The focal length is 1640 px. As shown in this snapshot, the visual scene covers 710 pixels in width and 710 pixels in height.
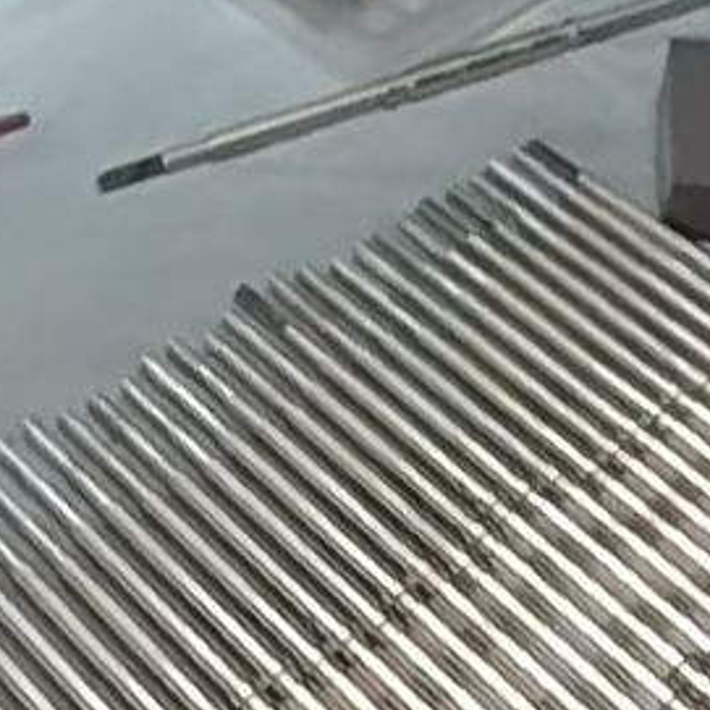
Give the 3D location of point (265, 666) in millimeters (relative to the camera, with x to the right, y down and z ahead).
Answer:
(-22, 78, 404)

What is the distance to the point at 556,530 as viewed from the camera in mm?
440

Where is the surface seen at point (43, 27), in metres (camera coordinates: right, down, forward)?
(-0.107, -0.111, 0.571)

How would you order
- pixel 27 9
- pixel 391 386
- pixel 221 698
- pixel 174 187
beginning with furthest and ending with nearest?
pixel 27 9
pixel 174 187
pixel 391 386
pixel 221 698

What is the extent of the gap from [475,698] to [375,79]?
238 millimetres

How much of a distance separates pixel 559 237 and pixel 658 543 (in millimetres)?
119

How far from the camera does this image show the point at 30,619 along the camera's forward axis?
16.14 inches

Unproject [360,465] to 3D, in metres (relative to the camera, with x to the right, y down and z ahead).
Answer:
(0.001, 0.030, 0.451)

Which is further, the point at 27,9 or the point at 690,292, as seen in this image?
the point at 27,9

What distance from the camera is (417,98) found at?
0.561m

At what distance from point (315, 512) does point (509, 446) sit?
0.060m

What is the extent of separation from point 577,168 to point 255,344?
13.2cm

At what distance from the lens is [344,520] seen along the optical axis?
1.437 feet

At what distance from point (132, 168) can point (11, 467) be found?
12.5cm

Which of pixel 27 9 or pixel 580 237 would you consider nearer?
pixel 580 237

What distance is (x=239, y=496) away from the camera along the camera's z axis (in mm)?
440

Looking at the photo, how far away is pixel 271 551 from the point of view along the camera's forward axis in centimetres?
42.8

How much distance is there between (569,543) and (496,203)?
13.4cm

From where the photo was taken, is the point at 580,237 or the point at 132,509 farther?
the point at 580,237

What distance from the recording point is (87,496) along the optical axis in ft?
1.434

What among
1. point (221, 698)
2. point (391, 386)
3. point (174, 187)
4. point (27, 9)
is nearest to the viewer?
point (221, 698)

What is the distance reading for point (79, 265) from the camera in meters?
0.496

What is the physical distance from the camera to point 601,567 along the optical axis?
433mm
